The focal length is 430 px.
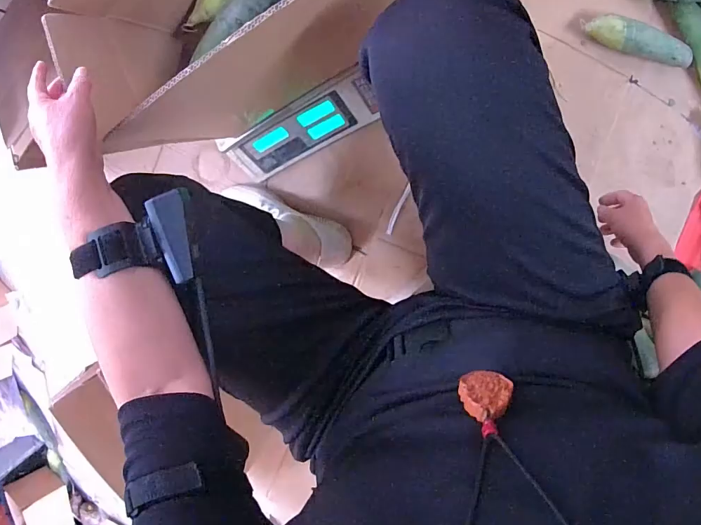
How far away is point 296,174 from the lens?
2.364ft

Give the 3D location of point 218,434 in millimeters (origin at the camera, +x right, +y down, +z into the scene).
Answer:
(-94, 123, 282)

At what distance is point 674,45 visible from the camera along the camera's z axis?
481 millimetres

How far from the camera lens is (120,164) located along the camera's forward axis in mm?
730

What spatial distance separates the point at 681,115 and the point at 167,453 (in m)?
0.847

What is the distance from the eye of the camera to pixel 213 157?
76.1 centimetres

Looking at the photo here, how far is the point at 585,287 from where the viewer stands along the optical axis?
0.315 metres

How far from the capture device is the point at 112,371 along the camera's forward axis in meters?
0.282

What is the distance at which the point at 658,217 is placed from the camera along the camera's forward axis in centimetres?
60.9

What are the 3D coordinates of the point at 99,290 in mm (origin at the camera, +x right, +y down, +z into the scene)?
(-184, 22, 278)

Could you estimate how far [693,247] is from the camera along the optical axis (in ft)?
1.953

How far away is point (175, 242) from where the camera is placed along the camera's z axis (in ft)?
1.006

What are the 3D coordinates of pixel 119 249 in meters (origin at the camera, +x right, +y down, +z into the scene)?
(-0.169, -0.008, 0.284)
